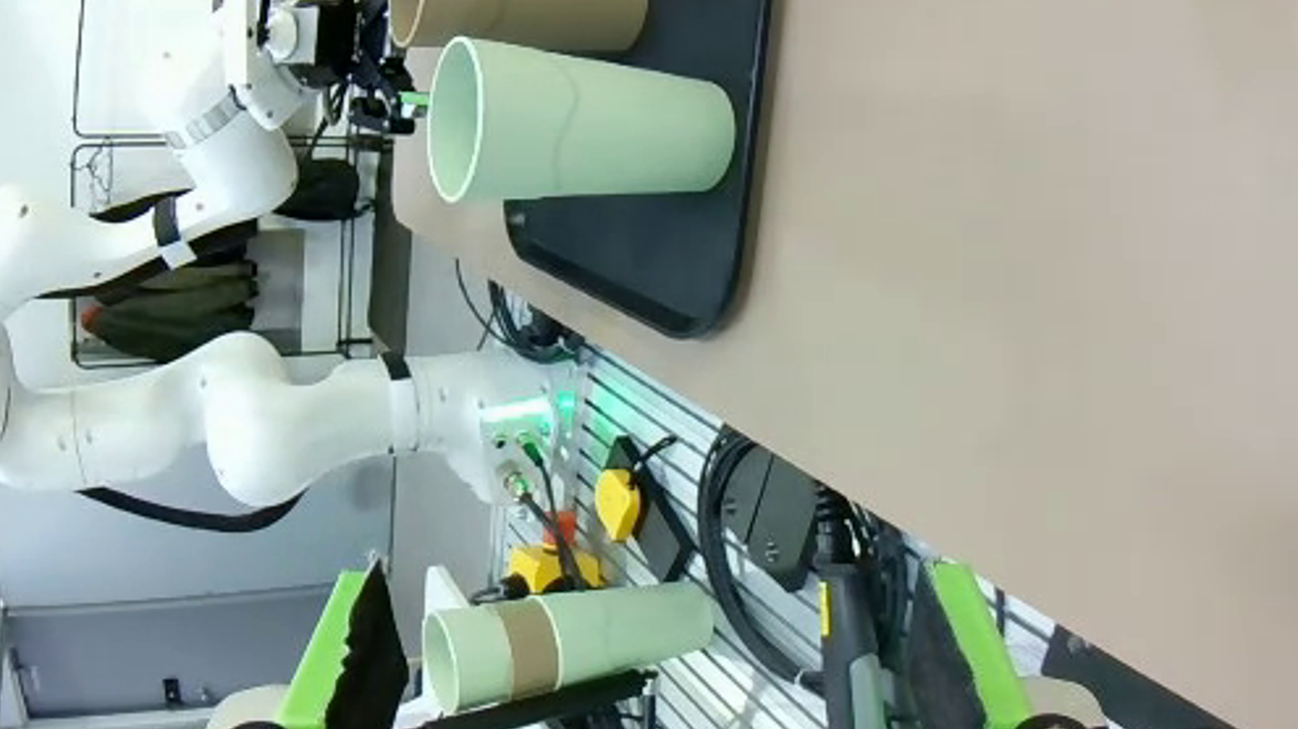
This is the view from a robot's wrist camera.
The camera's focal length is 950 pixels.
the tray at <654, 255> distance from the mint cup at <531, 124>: 180 millimetres
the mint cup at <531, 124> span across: 72 millimetres
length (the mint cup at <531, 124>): 173 millimetres
